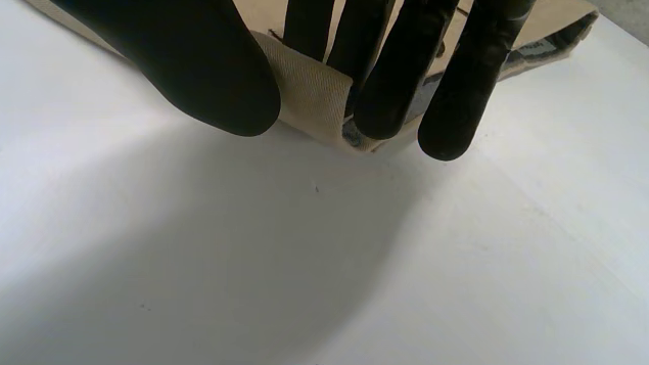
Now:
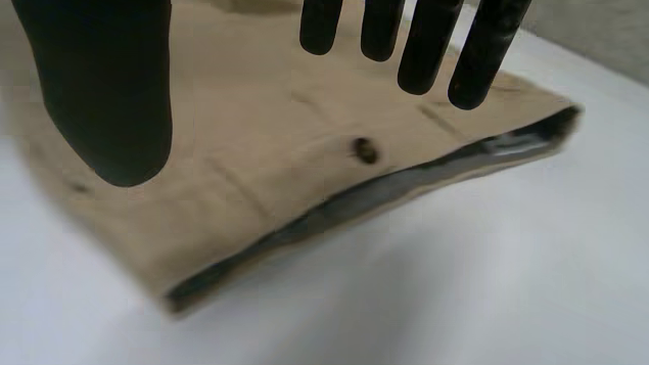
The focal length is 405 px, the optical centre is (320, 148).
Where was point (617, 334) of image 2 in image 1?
[474, 246]
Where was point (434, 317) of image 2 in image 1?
[216, 195]
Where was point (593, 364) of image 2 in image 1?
[426, 276]
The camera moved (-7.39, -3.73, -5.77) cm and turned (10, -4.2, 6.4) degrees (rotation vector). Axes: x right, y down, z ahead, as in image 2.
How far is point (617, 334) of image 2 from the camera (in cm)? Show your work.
In image 1: (474, 246)
Lens distortion: small
Without the rotation = (474, 246) rotated by (-10, 4.2, -6.4) degrees = (534, 308)
Disparity in x = 534 - 617 = -83 px
Pixels from centre = 534 - 320 = 214 px
Depth = (focal length * move right - pixels from centre * move ahead) / disparity = (405 * (-7.39) - 214 * (-5.77)) / (-83) = (-2992.95 - (-1234.78)) / (-83) = -1758.17 / (-83) = 21.2 cm
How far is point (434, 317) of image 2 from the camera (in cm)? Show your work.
In image 1: (216, 195)
Lens distortion: small
Without the rotation = (216, 195) rotated by (-10, 4.2, -6.4) degrees = (254, 278)
Disparity in x = 254 - 434 = -180 px
Pixels from centre = 254 - 320 = -66 px
Depth = (focal length * move right - pixels from centre * move ahead) / disparity = (405 * (-7.39) - (-66) * (-5.77)) / (-180) = (-2992.95 - 380.82) / (-180) = -3373.77 / (-180) = 18.7 cm
